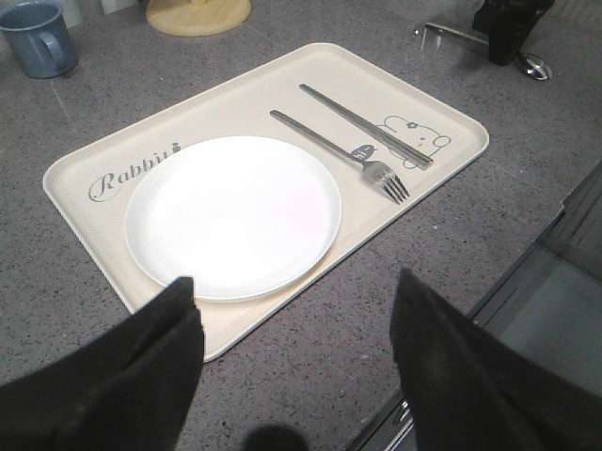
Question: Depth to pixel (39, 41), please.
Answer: 20.8 in

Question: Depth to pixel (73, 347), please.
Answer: 13.2 in

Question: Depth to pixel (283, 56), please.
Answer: 22.4 in

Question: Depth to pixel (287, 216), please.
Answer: 16.0 in

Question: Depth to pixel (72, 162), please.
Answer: 18.0 in

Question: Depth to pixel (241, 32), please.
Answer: 25.1 in

